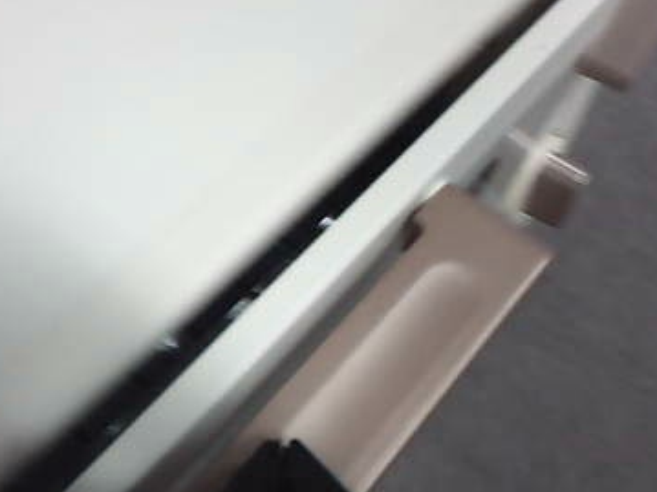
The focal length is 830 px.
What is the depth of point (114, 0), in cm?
17.7
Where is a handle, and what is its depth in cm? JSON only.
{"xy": [359, 397], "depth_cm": 13.5}
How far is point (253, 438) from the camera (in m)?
0.13
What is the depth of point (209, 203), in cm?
15.6
